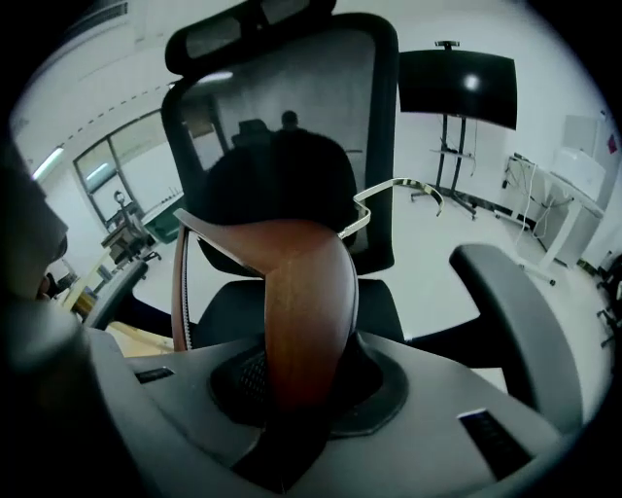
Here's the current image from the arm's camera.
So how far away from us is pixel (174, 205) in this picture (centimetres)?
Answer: 244.7 centimetres.
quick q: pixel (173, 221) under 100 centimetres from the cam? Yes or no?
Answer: No
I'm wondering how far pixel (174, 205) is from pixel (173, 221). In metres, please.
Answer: Best guess: 0.371 metres.
